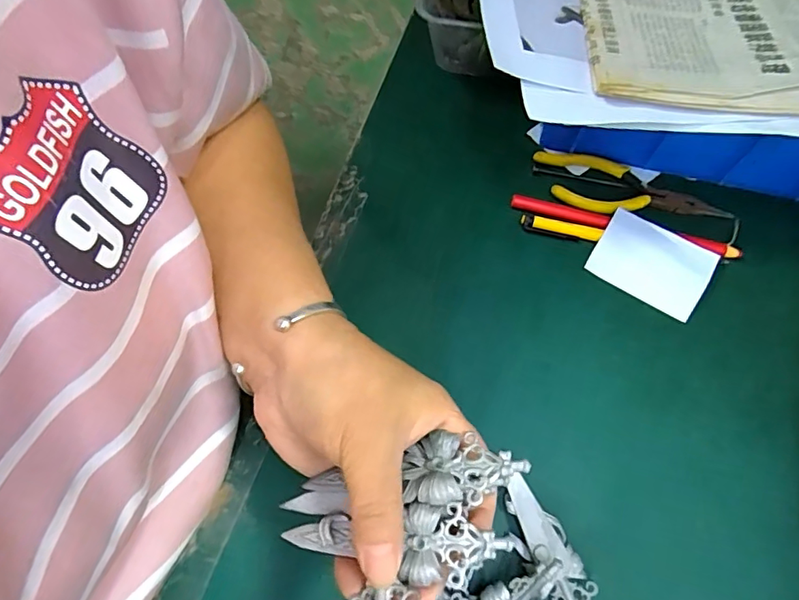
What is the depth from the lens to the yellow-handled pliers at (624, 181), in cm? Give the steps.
Edge pixels: (537, 171), (714, 207)
Physical span parallel to the image plane ≈ 13.1 cm
Apparent span = √((714 − 537)² + (207 − 171)²) = 181 px
Focal length ≈ 500 px
Distance from the camera = focal length × physical span ÷ apparent span = 500 × 13.1 ÷ 181 = 36.2 cm
